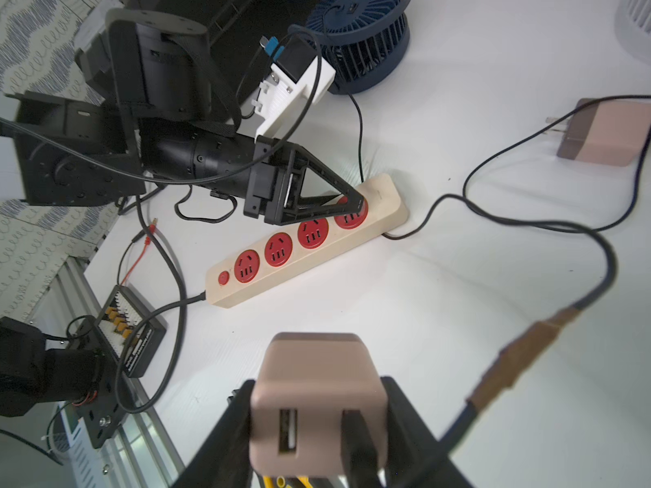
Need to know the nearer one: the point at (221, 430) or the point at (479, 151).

the point at (221, 430)

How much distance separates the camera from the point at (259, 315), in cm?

32.6 centimeters

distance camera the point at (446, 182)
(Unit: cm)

28.5 centimeters

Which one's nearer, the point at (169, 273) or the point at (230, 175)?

the point at (230, 175)

